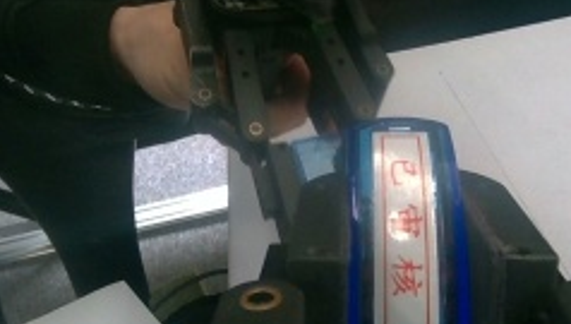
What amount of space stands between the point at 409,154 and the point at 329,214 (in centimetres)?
1.9

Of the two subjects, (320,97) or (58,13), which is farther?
(58,13)

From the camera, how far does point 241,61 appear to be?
19.8 centimetres

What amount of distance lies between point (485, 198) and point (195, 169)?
158.5 centimetres

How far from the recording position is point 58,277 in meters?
1.408

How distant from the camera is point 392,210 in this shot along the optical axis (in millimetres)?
88

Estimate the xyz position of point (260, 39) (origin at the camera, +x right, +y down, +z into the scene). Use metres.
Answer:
(-0.009, -0.049, 0.215)

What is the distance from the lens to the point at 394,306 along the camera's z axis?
8.1 centimetres

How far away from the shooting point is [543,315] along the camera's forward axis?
68mm

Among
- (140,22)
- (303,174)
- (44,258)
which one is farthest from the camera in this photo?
(44,258)

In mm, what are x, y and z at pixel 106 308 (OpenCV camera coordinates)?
(-122, 102, 374)

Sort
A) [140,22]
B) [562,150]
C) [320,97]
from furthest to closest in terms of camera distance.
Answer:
[562,150] → [140,22] → [320,97]

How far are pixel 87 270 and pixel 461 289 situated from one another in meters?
0.443

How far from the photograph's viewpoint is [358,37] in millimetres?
211

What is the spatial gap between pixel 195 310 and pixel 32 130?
187 mm

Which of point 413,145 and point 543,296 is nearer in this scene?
point 543,296

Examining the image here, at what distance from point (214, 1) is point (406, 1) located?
99.5 cm

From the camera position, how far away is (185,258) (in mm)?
1372

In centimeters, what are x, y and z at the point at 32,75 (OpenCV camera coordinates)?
(-13.5, -4.6, 30.2)

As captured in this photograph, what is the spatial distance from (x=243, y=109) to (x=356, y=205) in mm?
104

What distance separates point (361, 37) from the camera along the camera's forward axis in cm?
21.0

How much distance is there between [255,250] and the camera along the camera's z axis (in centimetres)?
35.2

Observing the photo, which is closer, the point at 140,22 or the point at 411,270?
the point at 411,270
